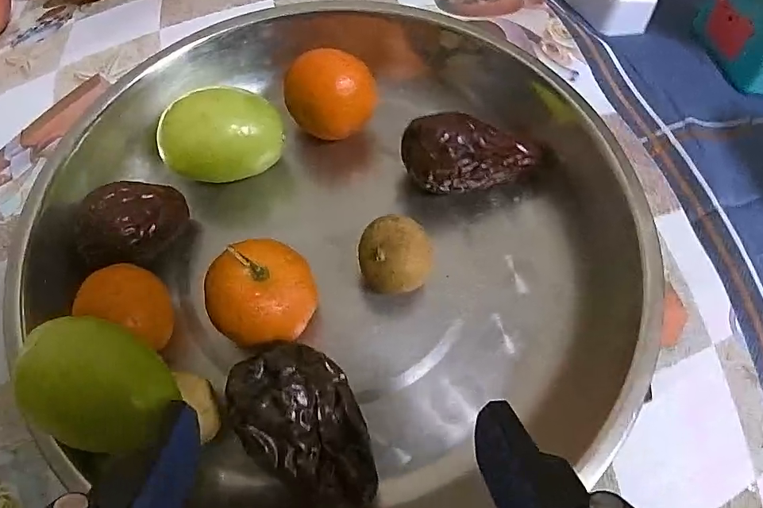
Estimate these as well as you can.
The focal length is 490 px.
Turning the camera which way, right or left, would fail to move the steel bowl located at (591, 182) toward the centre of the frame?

Left

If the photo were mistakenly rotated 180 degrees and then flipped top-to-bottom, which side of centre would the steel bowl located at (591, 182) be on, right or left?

Left

